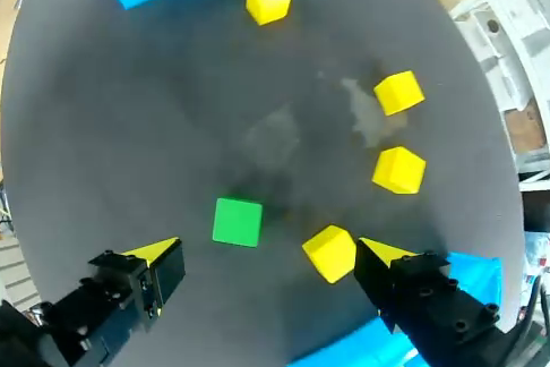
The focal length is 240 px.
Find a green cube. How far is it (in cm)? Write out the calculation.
Pixel: (238, 221)
Edges: (213, 218), (260, 226)
Size in pixels = √((260 - 213)² + (226 - 218)²) = 48 px
Actual size ≈ 3.1 cm
Distance = focal length · actual size / size in pixels = 240 · 3.1 / 48 = 15.5 cm
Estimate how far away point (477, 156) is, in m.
0.216
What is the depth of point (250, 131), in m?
0.189
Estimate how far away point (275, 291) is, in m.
0.175
